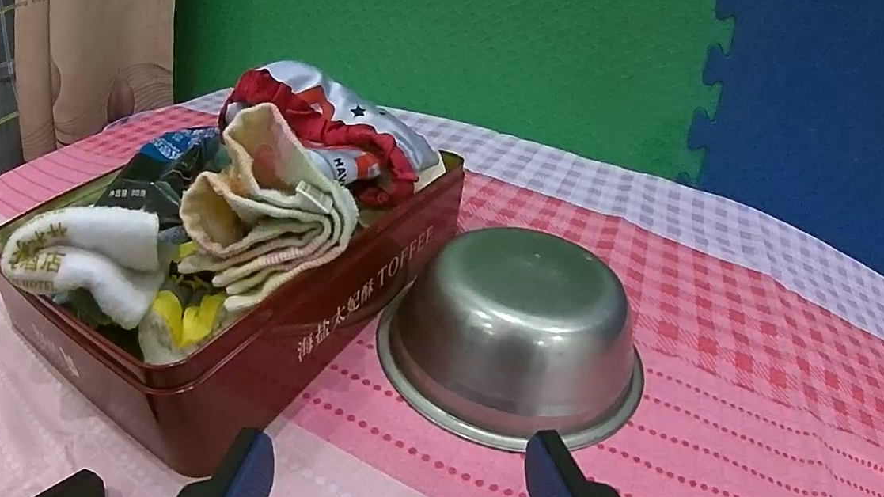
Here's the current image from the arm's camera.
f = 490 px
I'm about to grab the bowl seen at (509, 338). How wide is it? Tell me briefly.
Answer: The width across the bowl seen at (509, 338) works out to 0.112 meters.
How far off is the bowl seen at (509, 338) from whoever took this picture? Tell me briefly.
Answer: In camera coordinates, the bowl seen at (509, 338) has a depth of 0.176 meters.
